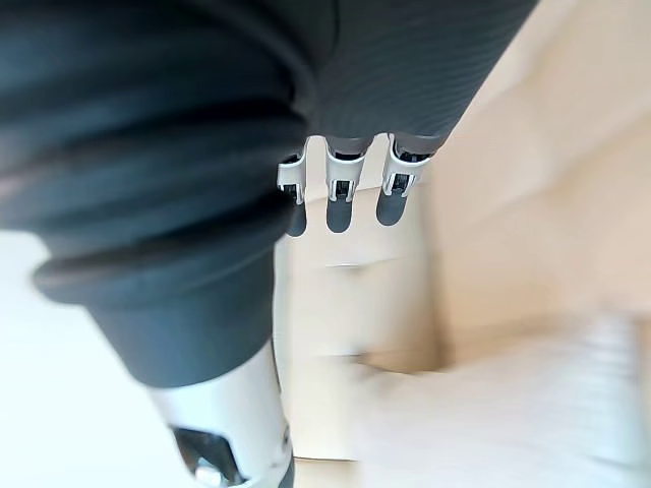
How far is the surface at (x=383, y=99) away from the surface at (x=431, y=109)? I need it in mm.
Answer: about 15 mm
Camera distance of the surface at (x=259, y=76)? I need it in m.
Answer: about 0.055 m
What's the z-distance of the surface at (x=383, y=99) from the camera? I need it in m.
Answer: about 0.078 m
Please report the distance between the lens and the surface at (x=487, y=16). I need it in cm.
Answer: about 6.1 cm
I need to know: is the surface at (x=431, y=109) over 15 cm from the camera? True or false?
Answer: false
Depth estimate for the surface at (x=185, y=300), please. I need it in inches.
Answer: about 2.4 in
